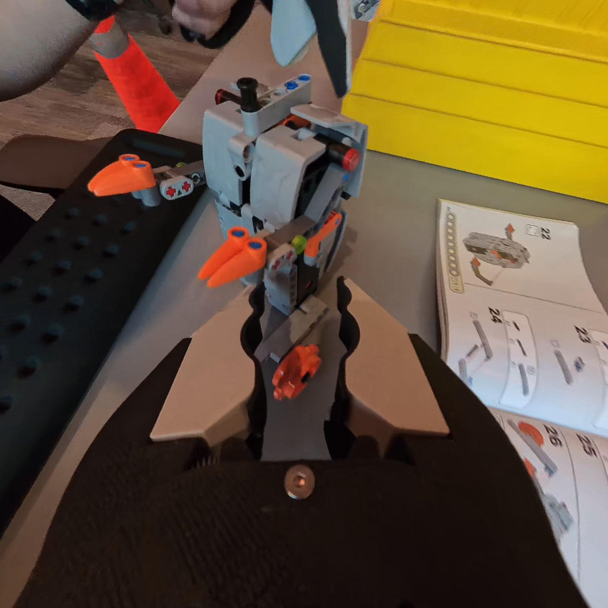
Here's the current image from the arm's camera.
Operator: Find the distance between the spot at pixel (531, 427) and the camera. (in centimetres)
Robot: 16.6
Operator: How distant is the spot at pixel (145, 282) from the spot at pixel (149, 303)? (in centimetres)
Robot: 1.6
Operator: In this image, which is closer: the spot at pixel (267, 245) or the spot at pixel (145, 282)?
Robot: spot at pixel (267, 245)
